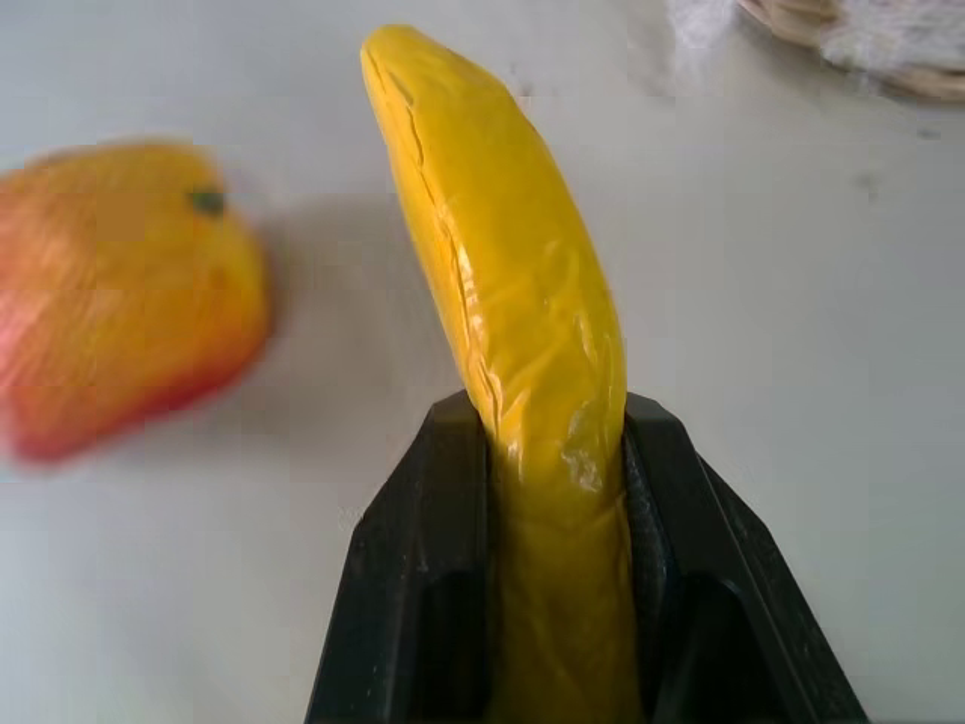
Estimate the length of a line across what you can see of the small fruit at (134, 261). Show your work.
Physical span ≈ 5.9 cm
Opposite edges: (134, 144), (134, 424)
Span in pixels = 424 − 144 = 280 px
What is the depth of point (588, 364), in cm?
7.1
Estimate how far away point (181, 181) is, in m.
0.12
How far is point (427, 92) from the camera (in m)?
0.09
